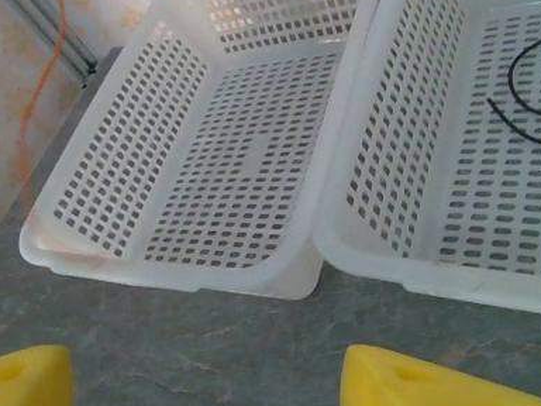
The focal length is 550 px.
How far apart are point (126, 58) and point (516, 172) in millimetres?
364

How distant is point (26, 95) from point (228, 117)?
1.217 feet

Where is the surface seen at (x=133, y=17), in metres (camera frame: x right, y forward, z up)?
(-0.187, 0.721, 0.253)

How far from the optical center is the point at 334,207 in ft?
1.08

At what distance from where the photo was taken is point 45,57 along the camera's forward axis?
2.563 feet

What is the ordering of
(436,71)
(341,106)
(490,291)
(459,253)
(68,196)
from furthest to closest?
(68,196) > (436,71) > (459,253) > (341,106) > (490,291)

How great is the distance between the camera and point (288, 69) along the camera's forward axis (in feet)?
1.87

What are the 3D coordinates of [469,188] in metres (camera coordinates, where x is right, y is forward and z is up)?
(0.141, 0.412, 0.011)

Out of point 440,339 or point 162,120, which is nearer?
point 440,339

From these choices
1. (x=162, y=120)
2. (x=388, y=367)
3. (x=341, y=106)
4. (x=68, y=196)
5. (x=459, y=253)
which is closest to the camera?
(x=388, y=367)

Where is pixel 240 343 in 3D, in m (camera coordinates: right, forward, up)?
(-0.024, 0.427, -0.106)

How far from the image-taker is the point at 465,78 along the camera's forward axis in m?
0.47

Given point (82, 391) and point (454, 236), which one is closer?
point (454, 236)

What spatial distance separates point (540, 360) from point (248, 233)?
0.23 m

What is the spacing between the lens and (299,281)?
383 mm

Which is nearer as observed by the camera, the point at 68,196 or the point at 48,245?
the point at 48,245

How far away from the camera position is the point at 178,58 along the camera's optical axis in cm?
58.4

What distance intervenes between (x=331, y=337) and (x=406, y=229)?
92 mm

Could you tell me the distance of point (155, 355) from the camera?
0.45 metres

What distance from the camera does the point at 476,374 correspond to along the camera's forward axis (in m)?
0.35

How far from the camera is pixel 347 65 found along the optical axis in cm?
38.3

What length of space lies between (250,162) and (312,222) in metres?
0.20

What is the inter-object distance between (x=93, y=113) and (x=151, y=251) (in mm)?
141
